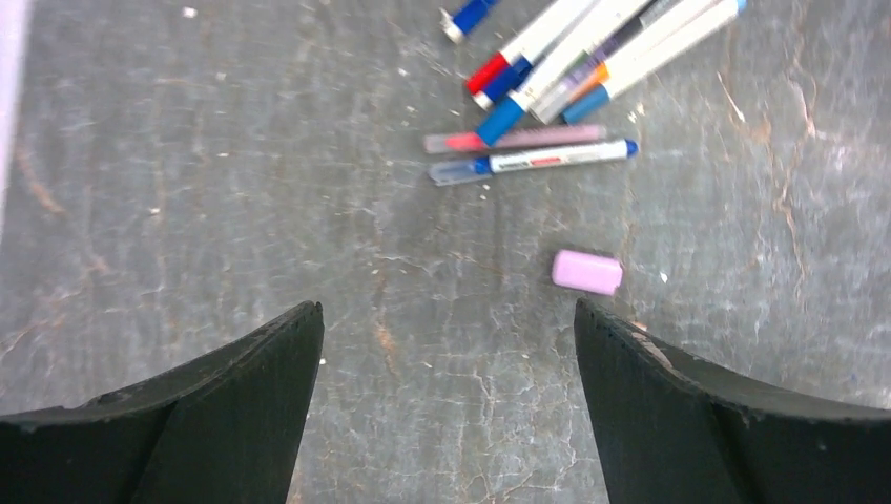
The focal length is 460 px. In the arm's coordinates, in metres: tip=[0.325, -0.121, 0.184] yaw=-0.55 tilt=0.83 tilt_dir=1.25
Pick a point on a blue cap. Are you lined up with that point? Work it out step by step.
Blue cap: at (501, 119)
Where the gripper would land, going straight down: (507, 260)
Gap right in the picture ≈ -0.001 m
Gap up in the picture ≈ 0.091 m
Picture right, in the arm's axes = (cos(yaw), sin(yaw)) = (cos(-0.55), sin(-0.55)) = (0.853, -0.523)
Picture up, in the arm's axes = (-sin(yaw), cos(yaw)) = (0.523, 0.853)
Move = gap right * picture right + gap up * picture up = -0.001 * (0.853, -0.523) + 0.091 * (0.523, 0.853) = (0.047, 0.078) m
Target = tip + move = (0.325, -0.121) + (0.047, 0.078) = (0.372, -0.043) m
Distance to move = sqrt(0.047^2 + 0.078^2) = 0.091 m
Lined up (within 0.02 m)? 0.091 >= 0.02, so no
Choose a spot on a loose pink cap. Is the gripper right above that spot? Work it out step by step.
Loose pink cap: at (587, 272)
Where the gripper would land, going straight down: (507, 260)
Gap right in the picture ≈ 0.053 m
Gap up in the picture ≈ -0.005 m
Picture right, in the arm's axes = (cos(yaw), sin(yaw)) = (cos(-0.55), sin(-0.55)) = (0.853, -0.523)
Picture up, in the arm's axes = (-sin(yaw), cos(yaw)) = (0.523, 0.853)
Move = gap right * picture right + gap up * picture up = 0.053 * (0.853, -0.523) + (-0.005) * (0.523, 0.853) = (0.043, -0.032) m
Target = tip + move = (0.325, -0.121) + (0.043, -0.032) = (0.368, -0.153) m
Distance to move = sqrt(0.043^2 + (-0.032)^2) = 0.054 m
Lined up (within 0.02 m)? 0.054 >= 0.02, so no
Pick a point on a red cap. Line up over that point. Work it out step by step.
Red cap: at (489, 75)
Where the gripper would land, going straight down: (507, 260)
Gap right in the picture ≈ -0.011 m
Gap up in the picture ≈ 0.123 m
Picture right, in the arm's axes = (cos(yaw), sin(yaw)) = (cos(-0.55), sin(-0.55)) = (0.853, -0.523)
Picture up, in the arm's axes = (-sin(yaw), cos(yaw)) = (0.523, 0.853)
Move = gap right * picture right + gap up * picture up = -0.011 * (0.853, -0.523) + 0.123 * (0.523, 0.853) = (0.055, 0.111) m
Target = tip + move = (0.325, -0.121) + (0.055, 0.111) = (0.380, -0.010) m
Distance to move = sqrt(0.055^2 + 0.111^2) = 0.124 m
Already lined up (within 0.02 m)? 0.124 >= 0.02, so no
